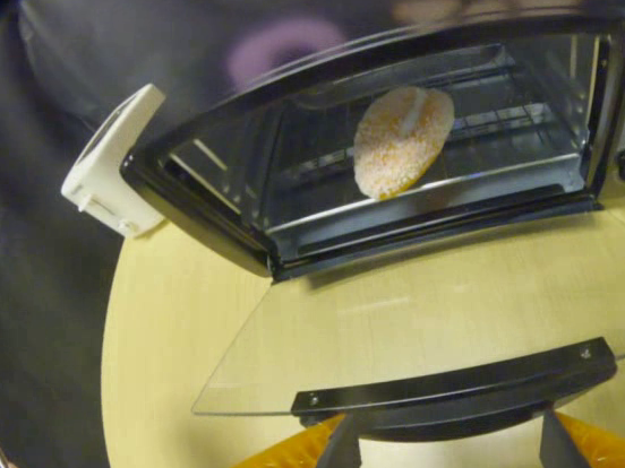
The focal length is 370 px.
(1) Okay, how far behind point (572, 262) does point (299, 310) sit? Answer in centimetres.
Solution: 9.2 centimetres
(2) What's the spatial distance between point (365, 372) and point (540, 405)? Answer in centimetres.
Solution: 16.0 centimetres
(3) camera to point (419, 53) distance pls
Answer in centimetres.
Solution: 14.3 centimetres
(4) How far is point (254, 401) from where the picture was taken? Answer in centimetres.
Solution: 28.7 centimetres
(5) point (540, 405) or point (365, 372) nearer to camera
Solution: point (540, 405)
(6) How much distance separates the camera from point (257, 190)? Answer in centimetres.
Solution: 29.5 centimetres
